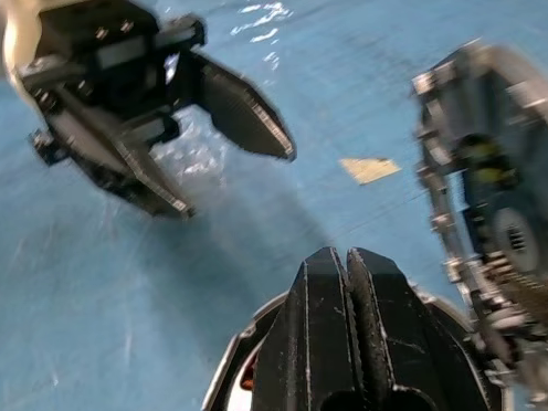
> What's the as-the-crow-flies distance from pixel (x=104, y=19) to pixel (x=344, y=160)? Measure in centimeters. No need to be exact.
Straight line: 14 centimeters.
> What's the as-the-crow-flies distance from pixel (x=522, y=120) to pixel (x=328, y=295)? Measure in centimeters. No need to be exact.
Straight line: 5 centimeters.
> What's the as-the-crow-flies distance from pixel (x=138, y=22) to pixel (x=533, y=360)? Measure in centimeters. No need to be exact.
Straight line: 17 centimeters.
> Distance of pixel (x=518, y=180) from camera < 20 centimeters? (yes/no)
Yes.
> From the camera, how far is pixel (x=138, y=22)? Measure in centimeters. No need to be exact.
It's about 18 centimeters away.
> Camera distance of pixel (x=344, y=160)? Measure in centimeters. No need to be exact.
The depth is 26 centimeters.
> Of pixel (x=522, y=120) and pixel (x=104, y=19), which one is farther from the camera?
That would be pixel (x=104, y=19).
